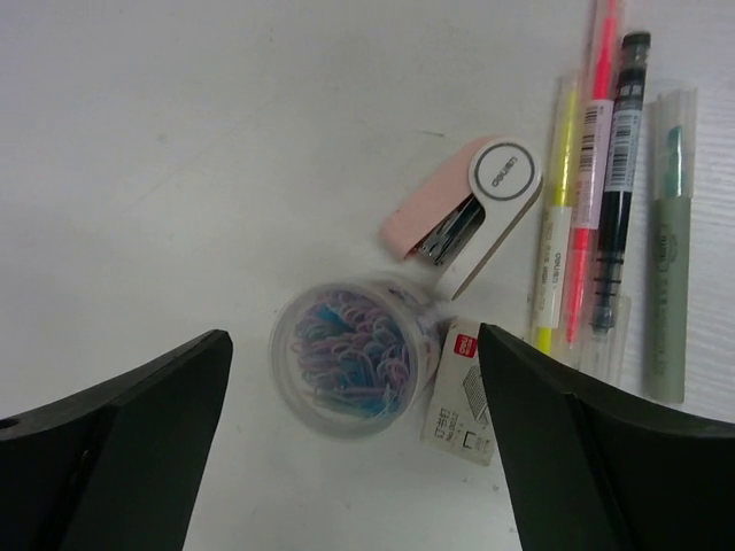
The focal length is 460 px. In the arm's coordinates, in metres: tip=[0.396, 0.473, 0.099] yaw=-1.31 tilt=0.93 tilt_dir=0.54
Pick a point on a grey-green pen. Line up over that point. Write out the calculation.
Grey-green pen: pixel (674, 108)
Going straight down, the gripper lands at: (370, 332)
Error right in the image ~ 0.105 m
Error up in the image ~ 0.081 m
Image right, in the arm's axes = (cos(yaw), sin(yaw)) = (cos(-1.31), sin(-1.31)) = (0.258, -0.966)
Image up, in the arm's axes = (-sin(yaw), cos(yaw)) = (0.966, 0.258)
Move = error right * image right + error up * image up = 0.105 * (0.258, -0.966) + 0.081 * (0.966, 0.258) = (0.105, -0.081) m
Target = tip + move = (0.396, 0.473) + (0.105, -0.081) = (0.501, 0.392) m
Distance to move = sqrt(0.105**2 + (-0.081)**2) = 0.133 m
Lined up to begin with (within 0.02 m)? 0.133 >= 0.02, so no
